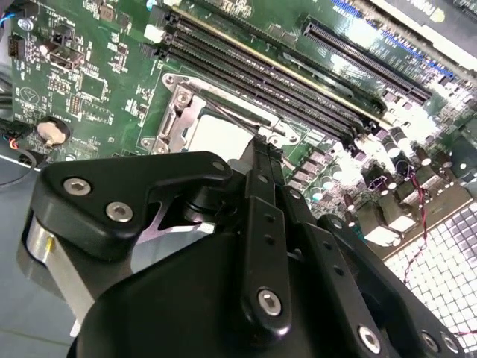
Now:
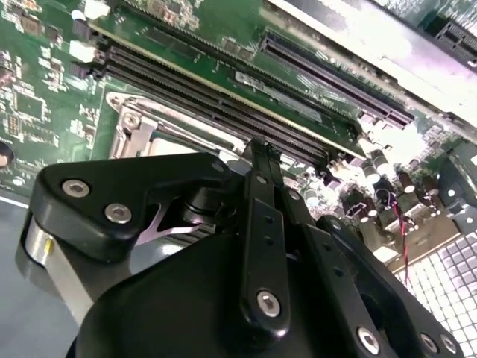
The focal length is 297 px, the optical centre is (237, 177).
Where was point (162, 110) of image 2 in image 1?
[211, 89]
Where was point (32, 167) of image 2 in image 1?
[84, 145]
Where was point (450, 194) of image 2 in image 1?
[462, 167]
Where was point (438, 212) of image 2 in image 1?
[451, 183]
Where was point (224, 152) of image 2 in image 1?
[264, 127]
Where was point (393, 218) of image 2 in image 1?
[409, 192]
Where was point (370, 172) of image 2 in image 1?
[391, 147]
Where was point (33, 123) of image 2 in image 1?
[93, 102]
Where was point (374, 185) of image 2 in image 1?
[394, 159]
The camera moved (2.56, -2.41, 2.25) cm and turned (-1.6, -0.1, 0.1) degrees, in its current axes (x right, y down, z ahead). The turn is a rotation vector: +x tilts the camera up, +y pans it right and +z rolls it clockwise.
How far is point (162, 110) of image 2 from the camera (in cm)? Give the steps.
In image 1: (211, 89)
Lens distortion: small
Corrected for the turn = (211, 89) rotated by (1.6, 0.1, -0.1) degrees = (211, 80)
Parallax in x = 211 - 162 = 49 px
Pixels from centre = 211 - 237 = -26 px
Depth = (focal length × move right - pixels from centre × move ahead) / parallax = (297 × 2.56 - (-26) × 2.25) / 49 = (760.32 - (-58.5)) / 49 = 818.82 / 49 = 16.7 cm
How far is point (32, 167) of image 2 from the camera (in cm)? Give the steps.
In image 1: (84, 145)
Lens distortion: small
Corrected for the turn = (84, 145) rotated by (1.6, 0.1, -0.1) degrees = (84, 137)
Parallax in x = 84 - 32 = 52 px
Pixels from centre = 84 - 237 = -153 px
Depth = (focal length × move right - pixels from centre × move ahead) / parallax = (297 × 2.56 - (-153) × 2.25) / 52 = (760.32 - (-344.25)) / 52 = 1104.57 / 52 = 21.2 cm
